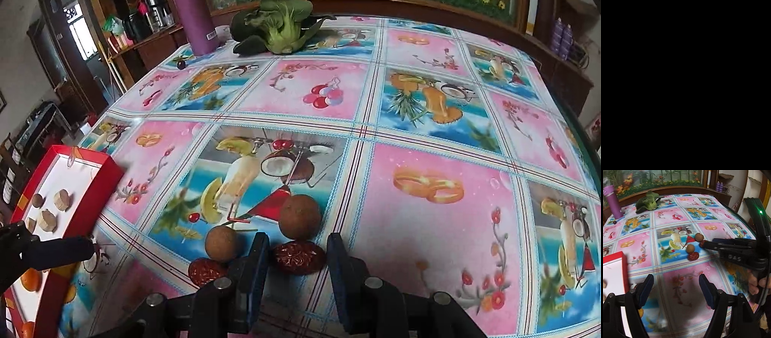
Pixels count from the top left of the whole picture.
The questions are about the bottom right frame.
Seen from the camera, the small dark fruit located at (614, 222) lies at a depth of 11.4 inches.
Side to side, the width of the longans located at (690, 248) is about 0.9 inches.
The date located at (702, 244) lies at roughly 7.7 inches from the camera.
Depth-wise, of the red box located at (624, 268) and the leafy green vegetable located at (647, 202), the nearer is the red box.
